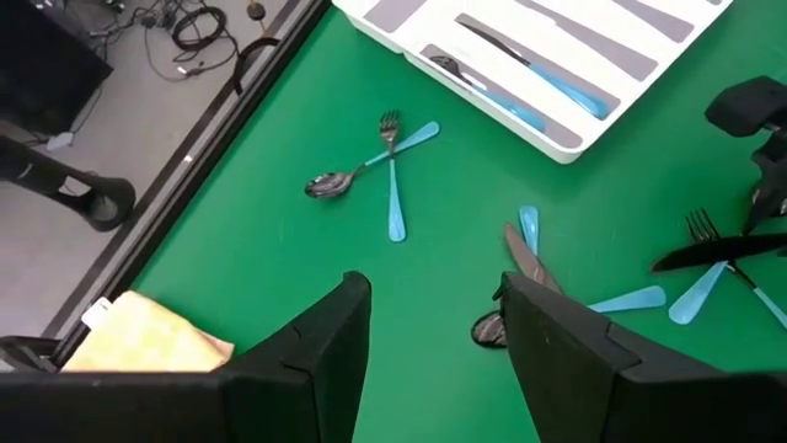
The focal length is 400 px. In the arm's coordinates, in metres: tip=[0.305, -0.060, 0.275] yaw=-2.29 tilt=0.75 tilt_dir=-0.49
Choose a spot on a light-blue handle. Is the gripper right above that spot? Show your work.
Light-blue handle: at (684, 309)
Spot straight below the gripper: (472, 356)
Gap right in the image ≈ 0.180 m
Gap up in the image ≈ 0.034 m
Image right, in the arm's axes = (cos(yaw), sin(yaw)) = (cos(-2.29), sin(-2.29)) = (-0.659, -0.752)
Image up, in the arm's axes = (-sin(yaw), cos(yaw)) = (0.752, -0.659)
Move = gap right × image right + gap up × image up = 0.180 × (-0.659, -0.752) + 0.034 × (0.752, -0.659) = (-0.093, -0.158) m
Target = tip + move = (0.305, -0.060) + (-0.093, -0.158) = (0.212, -0.218) m
Distance to move = √((-0.093)² + (-0.158)²) = 0.183 m
Lined up (within 0.02 m)? 0.183 ≥ 0.02, so no
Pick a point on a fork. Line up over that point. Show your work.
Fork: at (389, 122)
Spot straight below the gripper: (472, 356)
Gap right in the image ≈ -0.079 m
Gap up in the image ≈ 0.263 m
Image right, in the arm's axes = (cos(yaw), sin(yaw)) = (cos(-2.29), sin(-2.29)) = (-0.659, -0.752)
Image up, in the arm's axes = (-sin(yaw), cos(yaw)) = (0.752, -0.659)
Move = gap right × image right + gap up × image up = -0.079 × (-0.659, -0.752) + 0.263 × (0.752, -0.659) = (0.250, -0.114) m
Target = tip + move = (0.305, -0.060) + (0.250, -0.114) = (0.555, -0.174) m
Distance to move = √(0.250² + (-0.114)²) = 0.275 m
Lined up already (within 0.02 m)? 0.275 ≥ 0.02, so no
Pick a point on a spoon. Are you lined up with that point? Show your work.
Spoon: at (332, 183)
Spot straight below the gripper: (472, 356)
Gap right in the image ≈ -0.143 m
Gap up in the image ≈ 0.188 m
Image right, in the arm's axes = (cos(yaw), sin(yaw)) = (cos(-2.29), sin(-2.29)) = (-0.659, -0.752)
Image up, in the arm's axes = (-sin(yaw), cos(yaw)) = (0.752, -0.659)
Move = gap right × image right + gap up × image up = -0.143 × (-0.659, -0.752) + 0.188 × (0.752, -0.659) = (0.236, -0.016) m
Target = tip + move = (0.305, -0.060) + (0.236, -0.016) = (0.541, -0.076) m
Distance to move = √(0.236² + (-0.016)²) = 0.237 m
Lined up (within 0.02 m)? 0.237 ≥ 0.02, so no
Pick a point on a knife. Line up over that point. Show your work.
Knife: at (731, 247)
Spot straight below the gripper: (472, 356)
Gap right in the image ≈ 0.226 m
Gap up in the image ≈ 0.084 m
Image right, in the arm's axes = (cos(yaw), sin(yaw)) = (cos(-2.29), sin(-2.29)) = (-0.659, -0.752)
Image up, in the arm's axes = (-sin(yaw), cos(yaw)) = (0.752, -0.659)
Move = gap right × image right + gap up × image up = 0.226 × (-0.659, -0.752) + 0.084 × (0.752, -0.659) = (-0.086, -0.225) m
Target = tip + move = (0.305, -0.060) + (-0.086, -0.225) = (0.219, -0.285) m
Distance to move = √((-0.086)² + (-0.225)²) = 0.241 m
Lined up already (within 0.02 m)? 0.241 ≥ 0.02, so no
